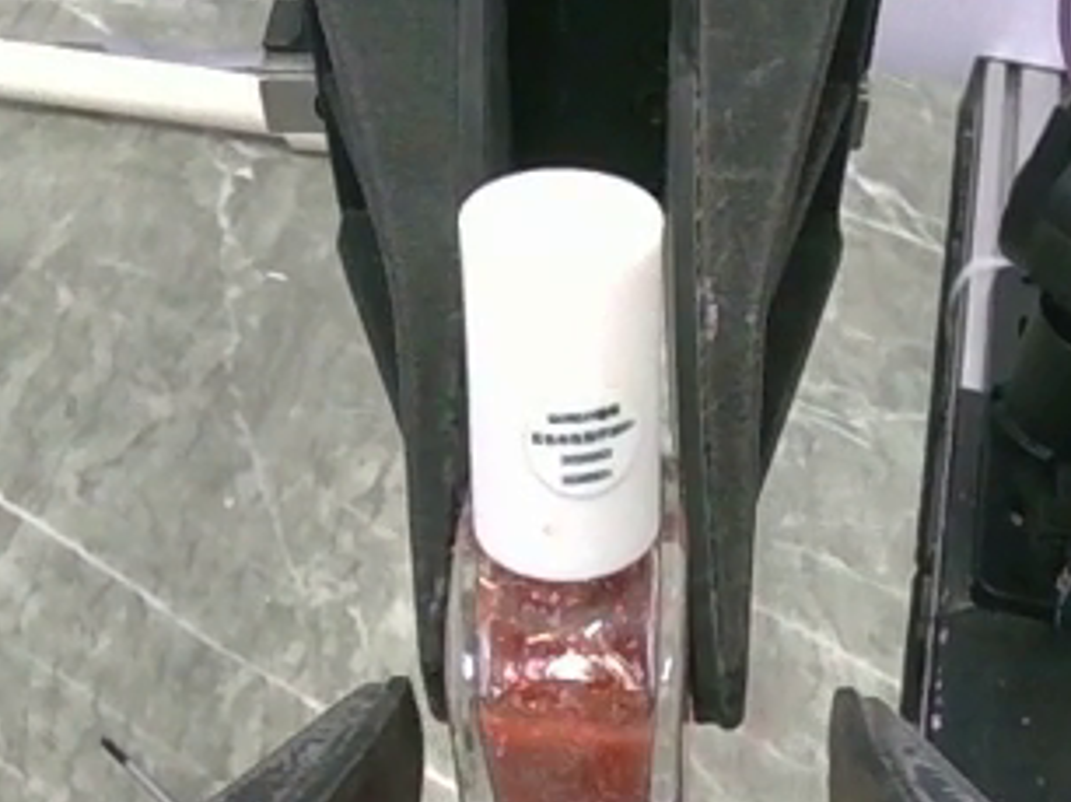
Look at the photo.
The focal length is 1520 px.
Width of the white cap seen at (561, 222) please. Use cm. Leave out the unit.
1.5
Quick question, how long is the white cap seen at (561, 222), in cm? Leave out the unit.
3.3
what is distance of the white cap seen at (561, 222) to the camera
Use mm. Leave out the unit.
111
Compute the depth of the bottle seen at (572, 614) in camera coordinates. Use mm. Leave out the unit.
126
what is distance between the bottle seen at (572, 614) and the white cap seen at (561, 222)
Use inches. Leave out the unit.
1.3
